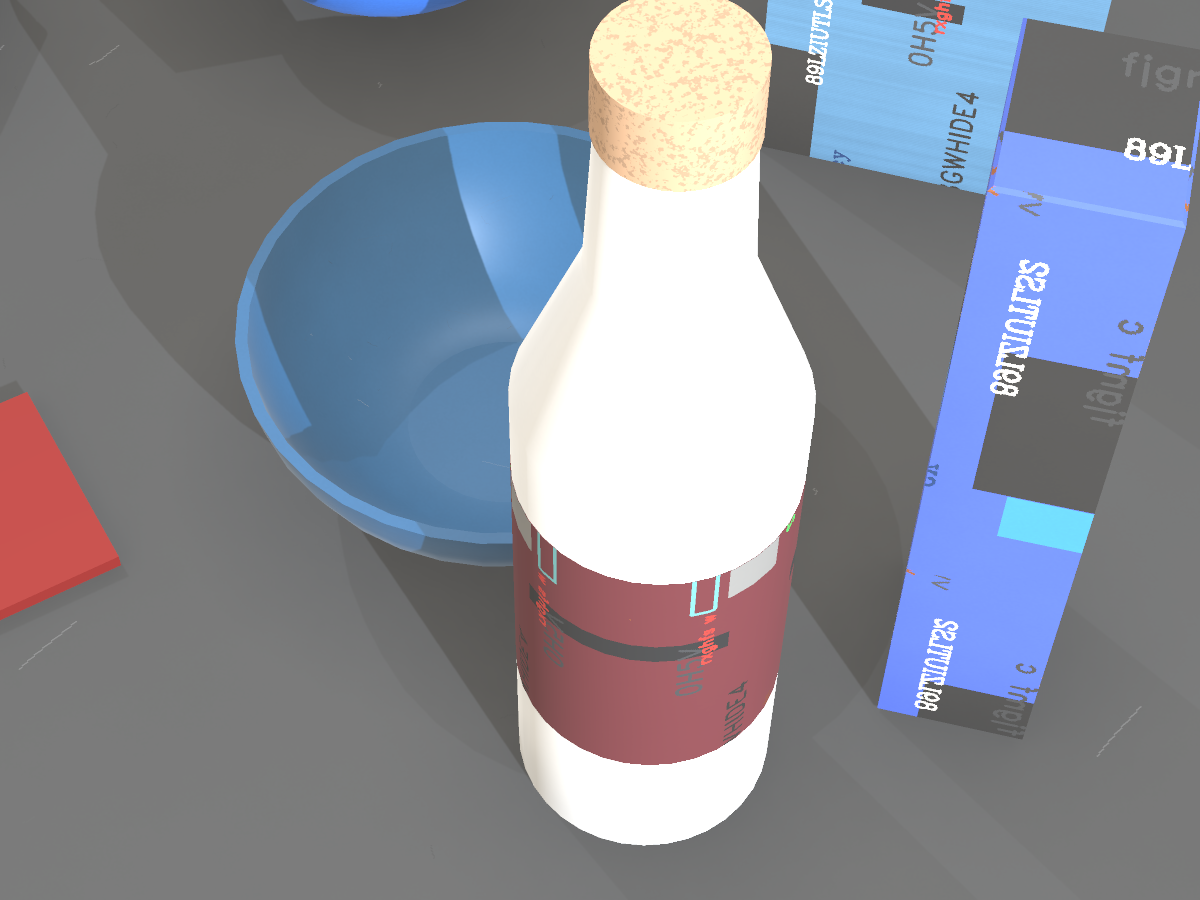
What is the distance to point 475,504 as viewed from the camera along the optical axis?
2.045ft

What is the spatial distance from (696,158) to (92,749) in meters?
0.260

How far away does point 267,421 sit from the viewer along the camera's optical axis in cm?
58.5

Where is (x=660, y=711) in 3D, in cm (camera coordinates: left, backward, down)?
(-1.3, -52.1, 5.6)

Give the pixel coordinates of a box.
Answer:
[1042, 364]

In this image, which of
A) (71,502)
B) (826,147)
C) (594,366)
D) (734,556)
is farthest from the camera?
(826,147)

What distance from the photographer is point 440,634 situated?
606 mm

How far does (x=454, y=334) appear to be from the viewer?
0.654 meters

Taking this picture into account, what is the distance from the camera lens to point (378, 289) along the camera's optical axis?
0.648 metres

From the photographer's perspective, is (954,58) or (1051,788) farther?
(954,58)

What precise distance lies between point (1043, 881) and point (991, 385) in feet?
0.473

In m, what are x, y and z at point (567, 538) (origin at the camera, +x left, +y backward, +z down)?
(0.006, -0.477, 0.017)

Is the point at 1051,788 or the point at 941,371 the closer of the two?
the point at 1051,788

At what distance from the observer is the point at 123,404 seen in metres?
0.645

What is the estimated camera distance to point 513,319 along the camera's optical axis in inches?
25.87

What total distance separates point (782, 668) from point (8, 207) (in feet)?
0.840

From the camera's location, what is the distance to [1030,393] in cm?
48.3

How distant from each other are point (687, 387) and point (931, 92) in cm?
24.7
